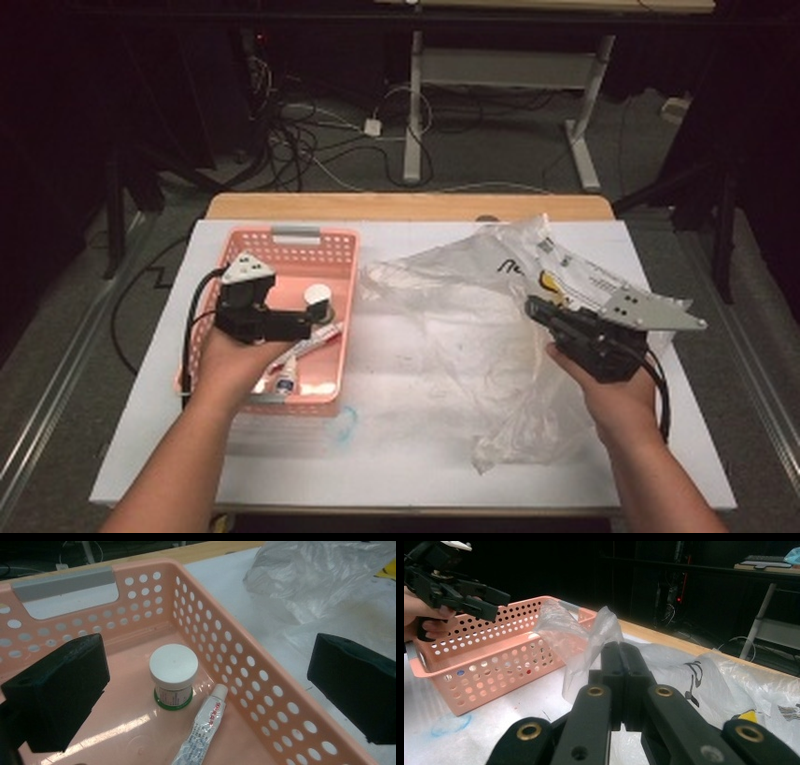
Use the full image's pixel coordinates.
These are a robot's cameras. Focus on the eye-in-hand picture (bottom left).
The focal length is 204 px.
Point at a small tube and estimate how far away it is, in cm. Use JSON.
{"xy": [205, 723], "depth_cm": 17.6}
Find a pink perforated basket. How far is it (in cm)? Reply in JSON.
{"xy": [233, 657], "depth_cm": 17.8}
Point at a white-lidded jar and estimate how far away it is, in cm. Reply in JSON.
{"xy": [173, 667], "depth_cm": 16.4}
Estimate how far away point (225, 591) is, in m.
0.33
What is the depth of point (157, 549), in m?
1.72
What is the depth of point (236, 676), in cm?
18.3
